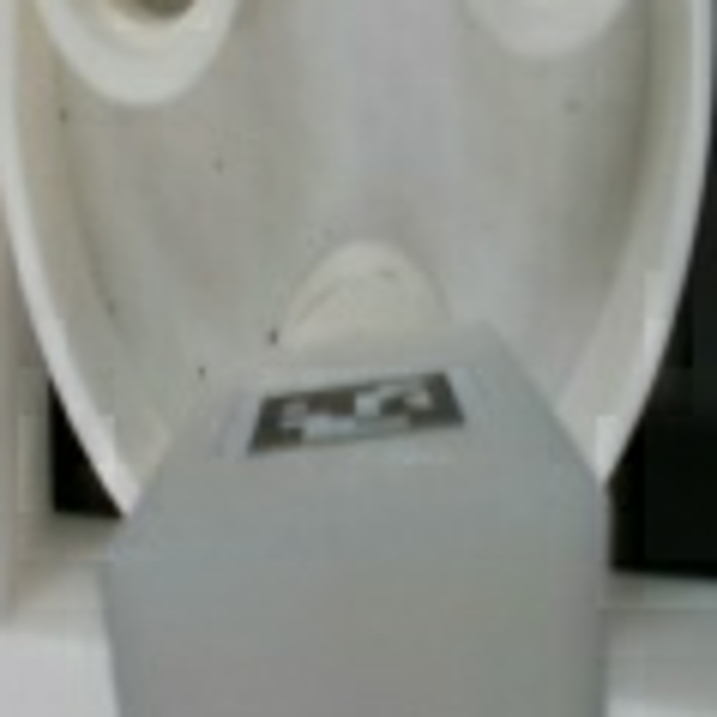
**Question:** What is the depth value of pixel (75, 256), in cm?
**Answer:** ~15.5 centimetres

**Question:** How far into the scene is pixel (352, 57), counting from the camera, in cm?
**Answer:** ~15.7 centimetres

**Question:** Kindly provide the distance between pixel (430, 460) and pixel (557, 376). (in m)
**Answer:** ~0.085 metres

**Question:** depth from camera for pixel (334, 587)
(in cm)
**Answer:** ~6.8 centimetres

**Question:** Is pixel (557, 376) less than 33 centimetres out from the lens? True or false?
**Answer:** True

